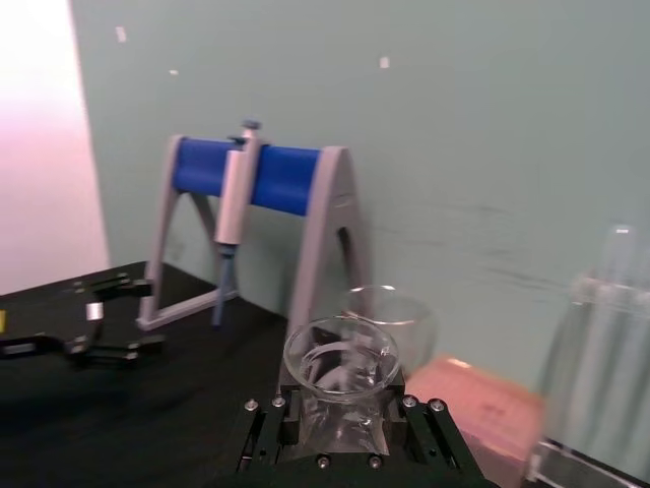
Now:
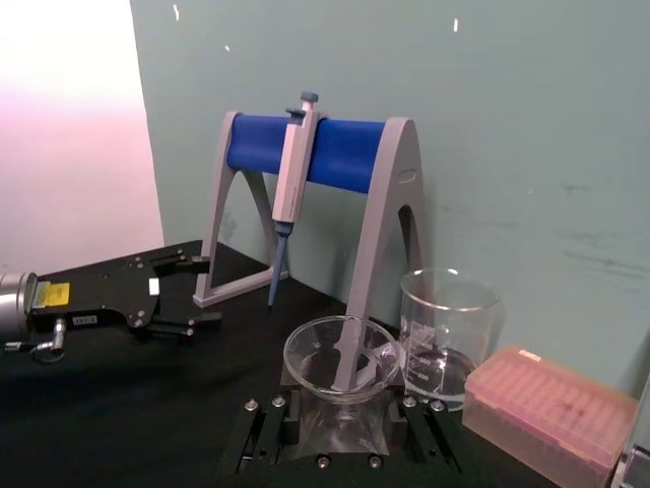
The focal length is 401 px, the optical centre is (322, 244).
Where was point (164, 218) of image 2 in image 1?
[107, 239]
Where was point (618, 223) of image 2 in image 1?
[526, 241]
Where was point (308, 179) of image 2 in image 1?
[252, 202]
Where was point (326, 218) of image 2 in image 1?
[272, 238]
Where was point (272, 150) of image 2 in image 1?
[216, 174]
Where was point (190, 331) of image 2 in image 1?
[133, 355]
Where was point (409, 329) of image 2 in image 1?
hidden
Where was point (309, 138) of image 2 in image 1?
[252, 164]
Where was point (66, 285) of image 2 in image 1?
[2, 313]
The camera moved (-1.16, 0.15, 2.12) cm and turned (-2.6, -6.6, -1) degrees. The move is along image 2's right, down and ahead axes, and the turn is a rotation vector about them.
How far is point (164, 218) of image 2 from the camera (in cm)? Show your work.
Same point in image 1: (107, 239)
Lens distortion: small
Corrected for the turn = (107, 239) rotated by (2.6, 6.6, 1) degrees = (163, 218)
Disparity in x = 163 − 164 = -1 px, too small to triangulate
Estimated depth ≈ 106.0 cm
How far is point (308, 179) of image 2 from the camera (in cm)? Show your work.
Same point in image 1: (252, 202)
Lens distortion: small
Corrected for the turn = (252, 202) rotated by (2.6, 6.6, 1) degrees = (299, 183)
Disparity in x = 299 − 308 = -9 px, too small to triangulate
Estimated depth ≈ 44.0 cm
